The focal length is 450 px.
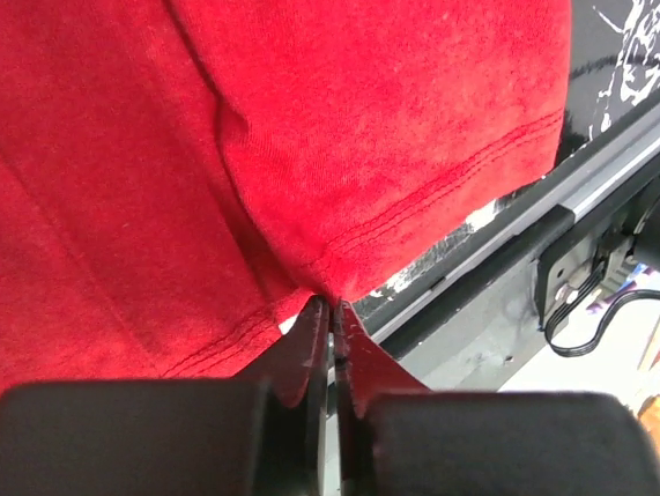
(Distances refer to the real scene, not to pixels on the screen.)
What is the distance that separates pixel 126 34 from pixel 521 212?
213 mm

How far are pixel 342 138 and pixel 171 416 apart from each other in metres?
0.103

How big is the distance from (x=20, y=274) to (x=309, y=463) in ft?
0.258

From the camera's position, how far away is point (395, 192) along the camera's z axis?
0.148 metres

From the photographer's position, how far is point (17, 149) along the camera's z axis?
8.7 cm

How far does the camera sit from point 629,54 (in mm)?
203

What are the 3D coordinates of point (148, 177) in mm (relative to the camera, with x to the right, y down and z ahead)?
(-41, -16, 102)

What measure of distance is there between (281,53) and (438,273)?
0.149 meters

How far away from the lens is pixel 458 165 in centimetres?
15.9

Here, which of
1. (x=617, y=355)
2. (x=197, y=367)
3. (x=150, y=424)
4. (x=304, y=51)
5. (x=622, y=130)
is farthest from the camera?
(x=617, y=355)

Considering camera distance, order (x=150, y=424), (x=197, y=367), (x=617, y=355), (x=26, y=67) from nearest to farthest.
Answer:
(x=150, y=424) → (x=26, y=67) → (x=197, y=367) → (x=617, y=355)

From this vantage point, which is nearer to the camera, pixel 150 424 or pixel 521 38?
pixel 150 424

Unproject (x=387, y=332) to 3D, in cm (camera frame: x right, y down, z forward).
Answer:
(2.9, 4.2, 22.4)

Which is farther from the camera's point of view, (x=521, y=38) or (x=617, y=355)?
(x=617, y=355)

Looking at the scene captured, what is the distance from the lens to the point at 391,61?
123mm

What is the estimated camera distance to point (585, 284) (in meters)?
0.287

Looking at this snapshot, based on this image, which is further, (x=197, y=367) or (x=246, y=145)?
(x=197, y=367)

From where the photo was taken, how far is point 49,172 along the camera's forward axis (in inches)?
3.59

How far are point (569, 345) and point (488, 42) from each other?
28.4cm

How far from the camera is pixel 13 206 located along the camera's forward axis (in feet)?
0.298

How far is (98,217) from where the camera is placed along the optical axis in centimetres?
10.1

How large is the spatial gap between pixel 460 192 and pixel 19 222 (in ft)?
0.435

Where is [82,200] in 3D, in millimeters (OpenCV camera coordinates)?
(-53, -10, 97)
